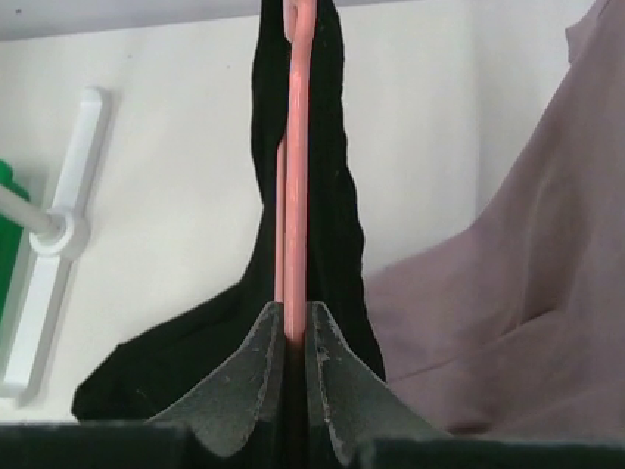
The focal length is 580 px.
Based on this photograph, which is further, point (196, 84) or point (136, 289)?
point (196, 84)

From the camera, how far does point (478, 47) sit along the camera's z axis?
62.2cm

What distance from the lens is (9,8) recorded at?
73.9 centimetres

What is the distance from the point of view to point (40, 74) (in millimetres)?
752

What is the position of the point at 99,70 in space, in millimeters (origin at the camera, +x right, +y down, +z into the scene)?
(-271, -209, 731)

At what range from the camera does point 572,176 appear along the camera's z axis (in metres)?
0.37

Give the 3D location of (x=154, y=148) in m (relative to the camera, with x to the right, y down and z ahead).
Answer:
(-0.184, -0.100, 0.668)

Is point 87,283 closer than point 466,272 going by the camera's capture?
No

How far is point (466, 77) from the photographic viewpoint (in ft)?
2.00

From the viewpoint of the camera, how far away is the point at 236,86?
0.67 meters

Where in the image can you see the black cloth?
(327, 198)

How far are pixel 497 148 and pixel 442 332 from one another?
19.7 centimetres

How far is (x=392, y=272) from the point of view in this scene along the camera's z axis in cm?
53.8

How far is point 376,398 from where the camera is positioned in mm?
85

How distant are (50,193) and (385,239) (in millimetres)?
399

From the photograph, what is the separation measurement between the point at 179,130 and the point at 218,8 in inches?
6.68

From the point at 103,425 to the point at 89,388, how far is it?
0.59 metres
